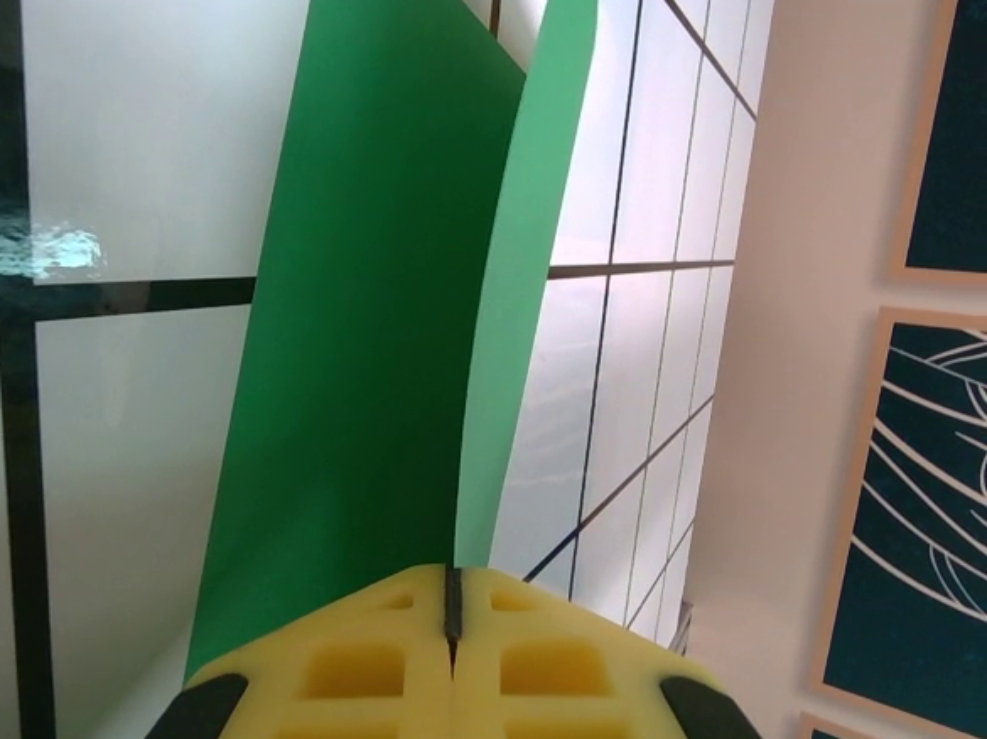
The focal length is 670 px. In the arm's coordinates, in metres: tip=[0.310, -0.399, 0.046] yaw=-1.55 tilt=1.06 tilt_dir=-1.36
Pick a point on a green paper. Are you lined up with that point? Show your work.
Green paper: pixel (343, 463)
Spot straight below the gripper: (309, 549)
Offset right in the picture ≈ 0.009 m
Offset up in the picture ≈ 0.012 m
Picture right, in the arm's axes = (cos(yaw), sin(yaw)) = (cos(-1.55), sin(-1.55)) = (0.021, -1.000)
Picture up, in the arm's axes = (-sin(yaw), cos(yaw)) = (1.000, 0.021)
Move = offset right · picture right + offset up · picture up = 0.009 · (0.021, -1.000) + 0.012 · (1.000, 0.021) = (0.012, -0.009) m
New position = tip + move = (0.310, -0.399) + (0.012, -0.009) = (0.322, -0.408) m
Length of the move = √(0.012² + (-0.009)²) = 0.015 m
Lined up (within 0.02 m)? 0.015 < 0.02, so yes
